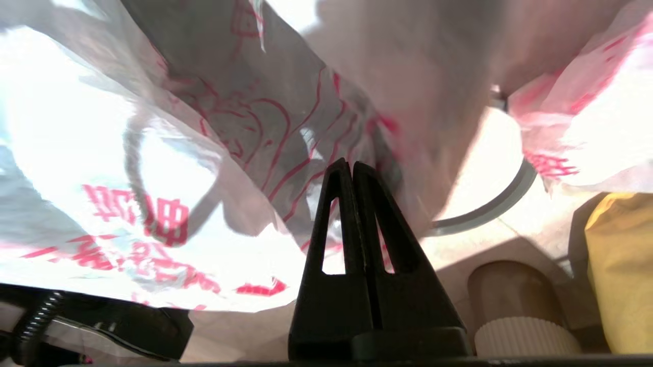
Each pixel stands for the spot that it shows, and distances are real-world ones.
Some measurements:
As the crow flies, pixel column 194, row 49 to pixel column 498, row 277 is 0.563m.
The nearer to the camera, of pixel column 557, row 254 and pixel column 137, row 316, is pixel column 137, row 316.
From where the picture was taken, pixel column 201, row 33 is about 0.325m away.
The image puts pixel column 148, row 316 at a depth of 0.386m.
